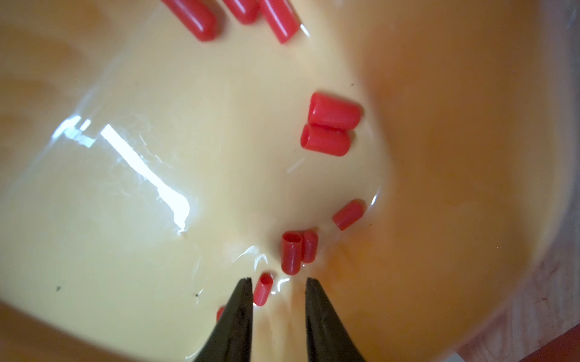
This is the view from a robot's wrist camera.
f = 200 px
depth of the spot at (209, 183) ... 0.101 metres.
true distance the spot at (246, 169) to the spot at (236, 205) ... 0.020 metres.
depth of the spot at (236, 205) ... 0.108 metres.
